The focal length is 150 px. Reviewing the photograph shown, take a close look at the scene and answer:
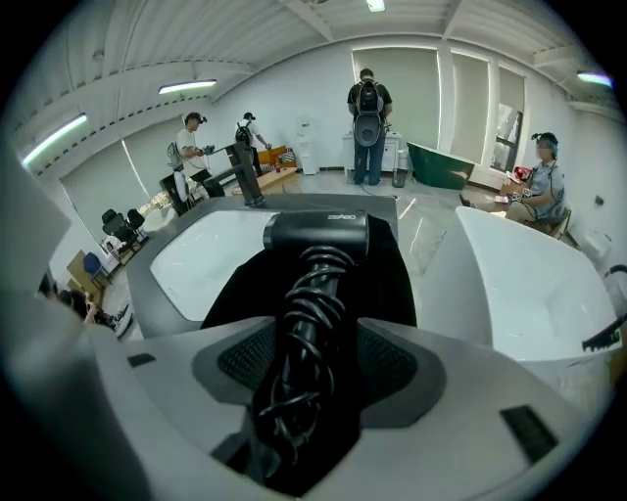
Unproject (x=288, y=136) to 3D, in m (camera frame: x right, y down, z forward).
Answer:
(-0.594, -2.679, 3.048)

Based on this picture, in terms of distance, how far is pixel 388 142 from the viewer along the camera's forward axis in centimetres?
204.4

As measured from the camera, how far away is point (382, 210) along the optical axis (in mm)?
297

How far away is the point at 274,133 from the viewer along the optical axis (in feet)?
10.13

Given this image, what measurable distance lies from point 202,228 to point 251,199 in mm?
202

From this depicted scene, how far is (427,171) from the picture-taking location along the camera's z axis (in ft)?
6.45

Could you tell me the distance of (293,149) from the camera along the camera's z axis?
3239 mm

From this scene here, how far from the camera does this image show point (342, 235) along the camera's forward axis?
0.12 meters

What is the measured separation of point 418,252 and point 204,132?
5752 mm

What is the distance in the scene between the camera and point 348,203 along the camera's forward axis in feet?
1.14

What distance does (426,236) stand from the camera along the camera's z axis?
1.27 m

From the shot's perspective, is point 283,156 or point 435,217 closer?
point 435,217

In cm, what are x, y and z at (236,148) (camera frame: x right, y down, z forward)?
(-21.0, -27.2, 33.3)

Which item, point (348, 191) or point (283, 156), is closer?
point (348, 191)

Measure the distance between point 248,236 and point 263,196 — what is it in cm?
18.6

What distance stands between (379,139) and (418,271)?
6.369 ft

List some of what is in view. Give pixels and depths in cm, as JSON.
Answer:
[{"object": "hair dryer", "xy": [315, 234], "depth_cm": 12.6}]

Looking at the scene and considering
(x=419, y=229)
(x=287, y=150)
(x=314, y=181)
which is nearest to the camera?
(x=419, y=229)
